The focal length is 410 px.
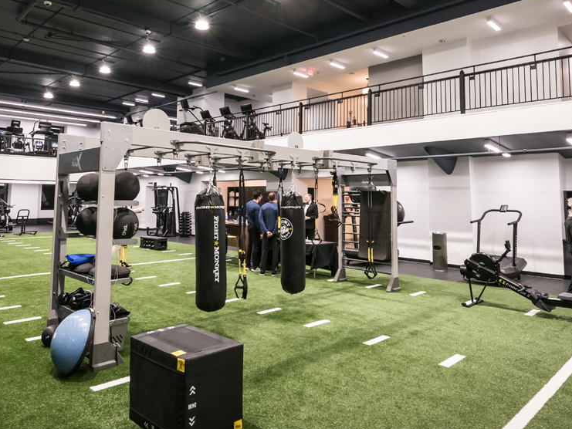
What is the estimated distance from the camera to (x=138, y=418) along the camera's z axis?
2758 mm

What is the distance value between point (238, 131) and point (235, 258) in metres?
6.15

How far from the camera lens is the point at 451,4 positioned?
955 cm

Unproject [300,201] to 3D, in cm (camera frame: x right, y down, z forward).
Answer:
(13, -14, 438)

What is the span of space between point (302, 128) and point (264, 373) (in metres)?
9.88

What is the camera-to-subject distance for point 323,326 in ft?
17.3

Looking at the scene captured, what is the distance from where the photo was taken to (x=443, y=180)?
11.0 m

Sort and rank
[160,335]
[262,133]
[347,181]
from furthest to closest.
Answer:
[262,133]
[347,181]
[160,335]

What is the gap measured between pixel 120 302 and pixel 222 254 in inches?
133

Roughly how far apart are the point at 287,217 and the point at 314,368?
1.50 m

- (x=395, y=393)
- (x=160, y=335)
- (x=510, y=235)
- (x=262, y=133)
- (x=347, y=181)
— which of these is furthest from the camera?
(x=262, y=133)

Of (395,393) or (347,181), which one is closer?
(395,393)

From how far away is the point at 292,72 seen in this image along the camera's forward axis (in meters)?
13.5

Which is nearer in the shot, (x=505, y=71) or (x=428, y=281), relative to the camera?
(x=428, y=281)

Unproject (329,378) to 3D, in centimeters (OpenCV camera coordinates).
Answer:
(37, 147, 373)

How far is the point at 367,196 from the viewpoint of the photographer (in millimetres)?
7942

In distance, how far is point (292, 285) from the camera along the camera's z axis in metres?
4.28

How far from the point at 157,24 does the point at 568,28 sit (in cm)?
1020

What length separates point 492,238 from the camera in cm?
1024

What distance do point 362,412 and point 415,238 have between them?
898 cm

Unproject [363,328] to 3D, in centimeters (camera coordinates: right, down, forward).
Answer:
(95, 143, 527)

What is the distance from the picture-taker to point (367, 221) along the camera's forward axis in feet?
26.1

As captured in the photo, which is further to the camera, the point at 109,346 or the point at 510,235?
the point at 510,235
